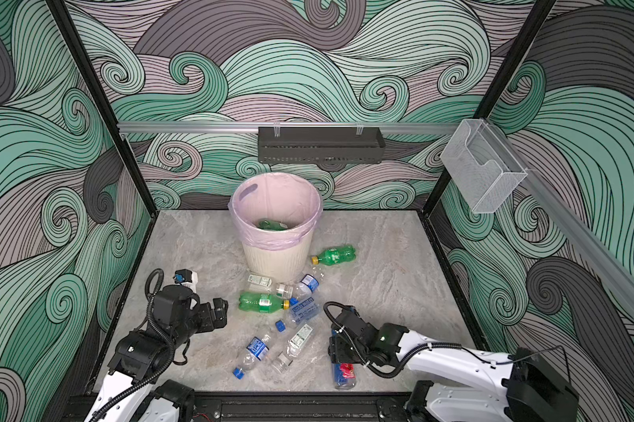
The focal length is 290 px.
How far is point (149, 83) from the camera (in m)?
0.874
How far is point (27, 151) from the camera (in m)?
0.652
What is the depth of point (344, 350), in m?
0.746
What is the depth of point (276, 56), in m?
0.824
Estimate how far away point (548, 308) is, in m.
0.726
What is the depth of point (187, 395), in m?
0.663
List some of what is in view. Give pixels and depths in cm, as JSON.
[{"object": "white ribbed waste bin", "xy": [285, 264], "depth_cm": 91.5}, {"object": "green bottle near bin", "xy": [345, 253], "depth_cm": 103.3}]
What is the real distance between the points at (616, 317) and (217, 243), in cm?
107.5
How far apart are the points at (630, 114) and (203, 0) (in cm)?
95.6
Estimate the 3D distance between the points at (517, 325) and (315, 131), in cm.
83.1
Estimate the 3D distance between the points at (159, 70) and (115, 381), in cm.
81.6
